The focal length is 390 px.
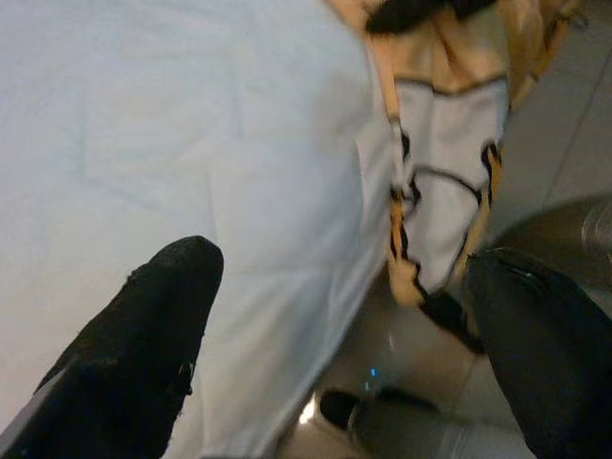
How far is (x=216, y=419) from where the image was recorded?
0.247 meters

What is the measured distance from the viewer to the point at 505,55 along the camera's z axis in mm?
316

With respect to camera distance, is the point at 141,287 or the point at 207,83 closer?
the point at 141,287

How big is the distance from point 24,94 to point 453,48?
13.33 inches

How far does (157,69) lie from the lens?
1.005 feet

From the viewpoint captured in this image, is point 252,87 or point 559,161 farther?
point 559,161

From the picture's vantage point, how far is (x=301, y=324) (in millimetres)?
285

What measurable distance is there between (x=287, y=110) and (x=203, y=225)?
0.103 m

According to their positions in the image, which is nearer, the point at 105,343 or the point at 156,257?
the point at 105,343

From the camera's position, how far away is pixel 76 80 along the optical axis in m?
0.308

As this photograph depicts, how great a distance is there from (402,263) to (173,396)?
0.307 m

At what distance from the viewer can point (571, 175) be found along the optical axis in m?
0.904

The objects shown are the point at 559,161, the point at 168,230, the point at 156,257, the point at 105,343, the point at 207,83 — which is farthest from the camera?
the point at 559,161

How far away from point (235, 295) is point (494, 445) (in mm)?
210

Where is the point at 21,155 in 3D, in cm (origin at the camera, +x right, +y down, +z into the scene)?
(-20.9, -5.7, 28.6)

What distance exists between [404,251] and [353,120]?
0.128m

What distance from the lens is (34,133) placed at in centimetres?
29.2

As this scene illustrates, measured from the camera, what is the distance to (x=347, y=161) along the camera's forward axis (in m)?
0.291

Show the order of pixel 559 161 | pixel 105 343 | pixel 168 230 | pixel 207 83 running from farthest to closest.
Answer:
pixel 559 161, pixel 207 83, pixel 168 230, pixel 105 343

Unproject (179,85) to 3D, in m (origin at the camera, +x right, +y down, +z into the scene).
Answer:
(-0.098, -0.113, 0.299)

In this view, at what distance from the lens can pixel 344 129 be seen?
11.48 inches

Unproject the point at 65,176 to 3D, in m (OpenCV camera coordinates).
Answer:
(-0.172, -0.040, 0.278)

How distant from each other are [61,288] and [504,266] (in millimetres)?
259
